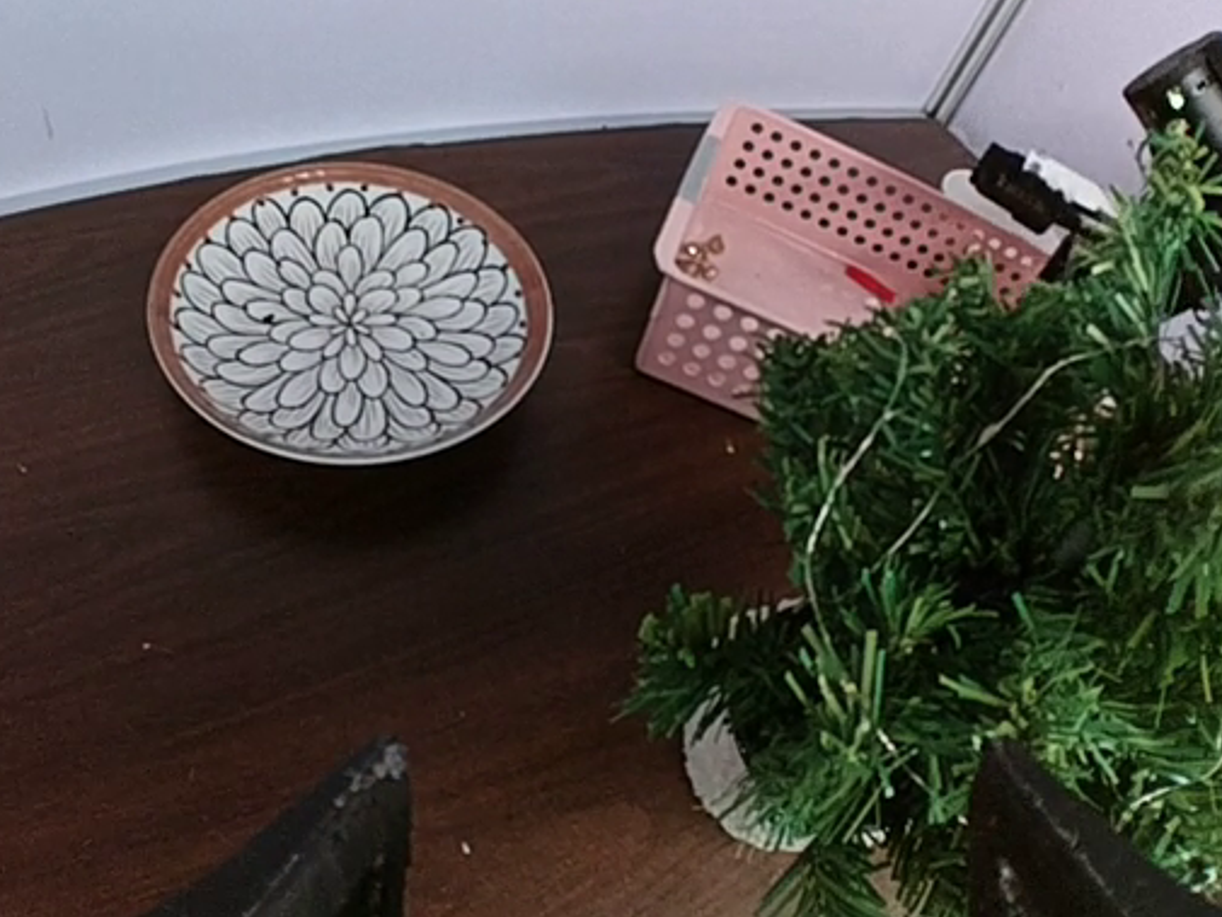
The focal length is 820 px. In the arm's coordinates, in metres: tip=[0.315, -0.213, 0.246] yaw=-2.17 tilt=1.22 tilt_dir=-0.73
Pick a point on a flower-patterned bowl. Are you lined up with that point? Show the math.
Flower-patterned bowl: pixel (349, 315)
Spot straight below the gripper: below the picture
Error right in the picture ≈ -0.118 m
Error up in the picture ≈ 0.273 m
Picture right, in the arm's axes = (cos(yaw), sin(yaw)) = (cos(-2.17), sin(-2.17)) = (-0.564, -0.826)
Picture up, in the arm's axes = (-sin(yaw), cos(yaw)) = (0.826, -0.564)
Move = error right · picture right + error up · picture up = -0.118 · (-0.564, -0.826) + 0.273 · (0.826, -0.564) = (0.292, -0.057) m
Goal = tip + move = (0.315, -0.213) + (0.292, -0.057) = (0.607, -0.270) m
Length of the move = √(0.292² + (-0.057)²) = 0.298 m
Lined up (within 0.02 m)? 0.298 ≥ 0.02, so no
